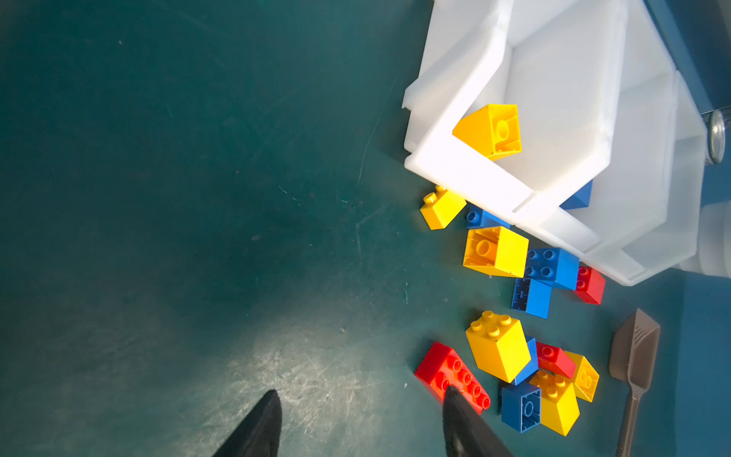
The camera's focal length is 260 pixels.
As a diptych made by cutting this image in two, which panel omits the blue lego at (552, 265), left or right? Answer in JSON.
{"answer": "left"}
After mirroring the image top-to-bottom, on which side of the gripper, right or left, would the yellow lego at (496, 337) sit? Answer in JSON.
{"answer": "right"}
Scanning this image right to left, as in Arabic, would you reach the yellow lego at (496, 337) after or before the centre? Answer in JSON.
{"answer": "before"}
Reading the photo row by row from the top, which of the blue lego at (552, 265) or the yellow lego at (496, 337) would you reach first? Answer in JSON.
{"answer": "the blue lego"}
If the blue brick at (531, 296) is the target, is a leftward correction in the camera view the wrong move? Answer in JSON.
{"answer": "yes"}
